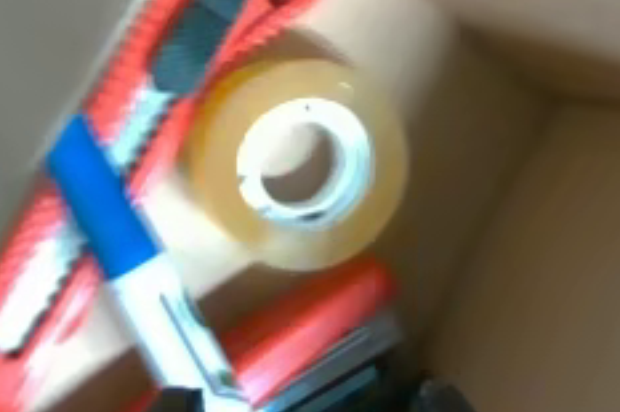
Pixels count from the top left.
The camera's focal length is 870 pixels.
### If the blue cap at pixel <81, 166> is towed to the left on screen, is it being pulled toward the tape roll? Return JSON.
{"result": "no"}

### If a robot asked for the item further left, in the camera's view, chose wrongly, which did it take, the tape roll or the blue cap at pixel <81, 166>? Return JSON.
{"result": "the tape roll"}

